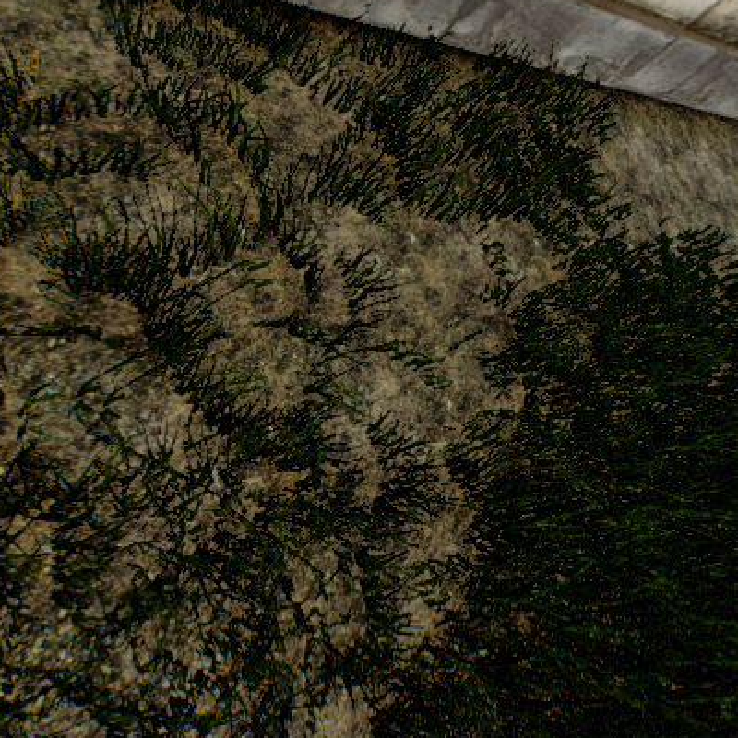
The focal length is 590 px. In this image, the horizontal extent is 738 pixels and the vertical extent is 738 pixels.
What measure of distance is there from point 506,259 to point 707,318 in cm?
214

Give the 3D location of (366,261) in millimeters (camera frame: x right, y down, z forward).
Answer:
(-5, -617, 3258)

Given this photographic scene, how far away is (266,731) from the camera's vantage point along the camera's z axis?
7.63 feet

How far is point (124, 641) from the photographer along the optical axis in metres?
2.41

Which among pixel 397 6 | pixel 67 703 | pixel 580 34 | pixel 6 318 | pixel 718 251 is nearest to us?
pixel 67 703

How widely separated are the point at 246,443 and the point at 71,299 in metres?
0.94

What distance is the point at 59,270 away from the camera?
2592 millimetres

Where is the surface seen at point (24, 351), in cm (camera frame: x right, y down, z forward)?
(-133, -9, 248)

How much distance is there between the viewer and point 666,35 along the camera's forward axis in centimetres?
397

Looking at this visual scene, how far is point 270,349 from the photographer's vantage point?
290cm

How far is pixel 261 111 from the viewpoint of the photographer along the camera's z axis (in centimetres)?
320

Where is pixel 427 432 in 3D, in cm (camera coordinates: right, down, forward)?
(32, 32, 316)

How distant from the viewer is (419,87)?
142 inches

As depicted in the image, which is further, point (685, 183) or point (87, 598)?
point (685, 183)

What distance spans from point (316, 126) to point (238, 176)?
0.62 meters

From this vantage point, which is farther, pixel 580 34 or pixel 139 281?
pixel 580 34

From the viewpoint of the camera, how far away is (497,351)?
11.5ft

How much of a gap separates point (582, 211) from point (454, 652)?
10.0 ft

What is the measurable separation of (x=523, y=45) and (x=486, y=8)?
520mm

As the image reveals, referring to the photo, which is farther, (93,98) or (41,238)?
(93,98)

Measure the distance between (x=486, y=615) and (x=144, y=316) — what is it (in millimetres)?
2087

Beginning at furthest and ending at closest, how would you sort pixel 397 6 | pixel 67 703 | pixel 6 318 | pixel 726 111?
pixel 726 111
pixel 397 6
pixel 6 318
pixel 67 703

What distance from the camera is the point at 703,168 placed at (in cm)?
516
